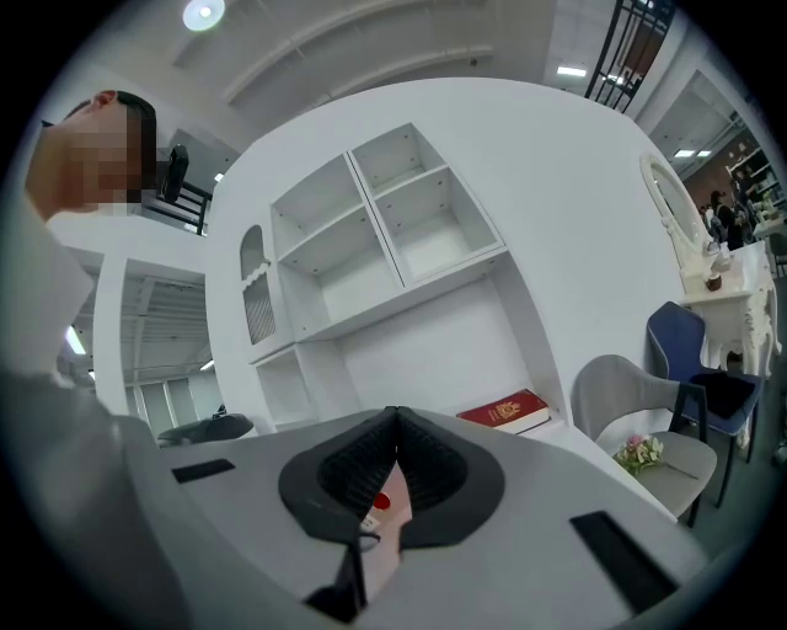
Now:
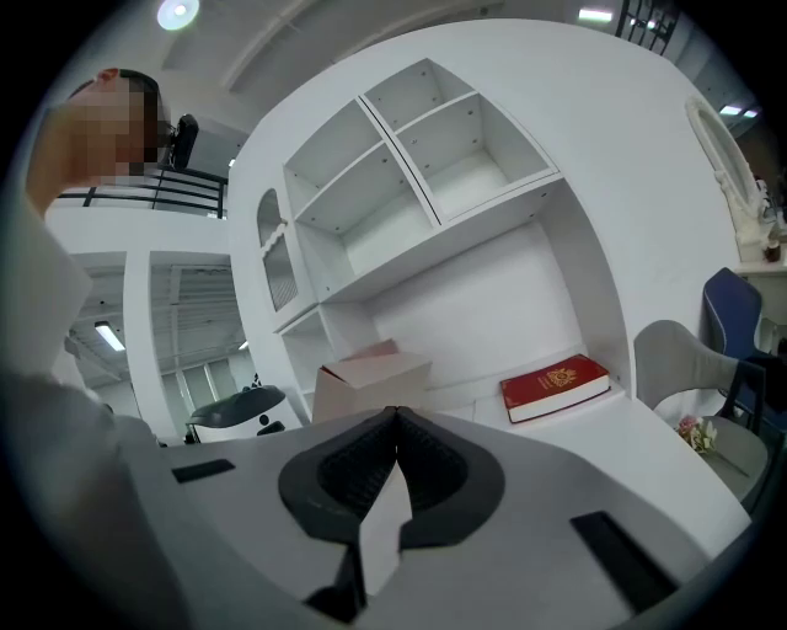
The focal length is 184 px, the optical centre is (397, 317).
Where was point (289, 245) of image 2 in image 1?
[271, 284]
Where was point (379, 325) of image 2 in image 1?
[349, 362]
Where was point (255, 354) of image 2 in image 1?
[222, 381]
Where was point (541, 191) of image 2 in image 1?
[490, 260]
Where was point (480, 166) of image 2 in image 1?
[444, 227]
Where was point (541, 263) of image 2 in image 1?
[491, 313]
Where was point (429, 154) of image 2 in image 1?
[402, 215]
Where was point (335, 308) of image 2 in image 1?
[309, 346]
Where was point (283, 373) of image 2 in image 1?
[254, 403]
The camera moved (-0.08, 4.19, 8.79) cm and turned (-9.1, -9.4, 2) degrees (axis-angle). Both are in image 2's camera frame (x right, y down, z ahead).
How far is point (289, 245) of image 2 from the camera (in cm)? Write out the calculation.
Same point in image 1: (271, 284)
Lens distortion: too large to triangulate
Depth ≈ 55.4 cm
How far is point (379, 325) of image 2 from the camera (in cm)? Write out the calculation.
Same point in image 1: (349, 362)
Lens distortion: small
With the camera's turn undone = (349, 362) rotated by (9.1, 9.4, -2) degrees = (382, 332)
Disparity in y = 332 − 325 = 7 px, too small to triangulate
Depth ≈ 75.0 cm
